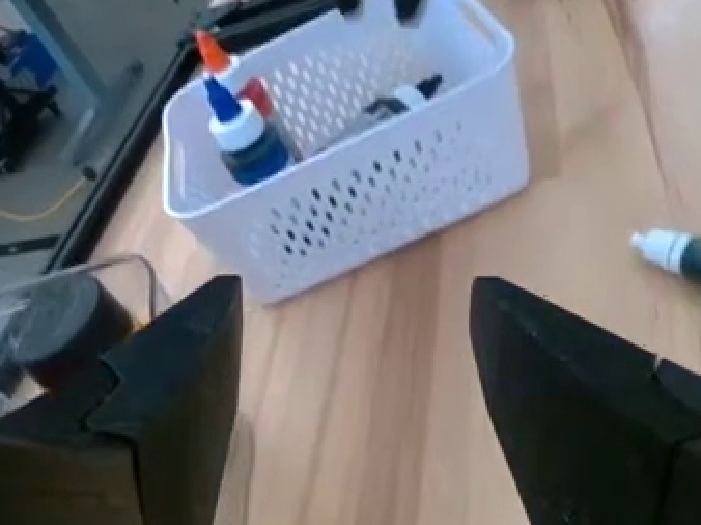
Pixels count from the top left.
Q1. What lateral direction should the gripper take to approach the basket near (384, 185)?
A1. right

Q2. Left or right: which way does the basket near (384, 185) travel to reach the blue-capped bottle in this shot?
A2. left

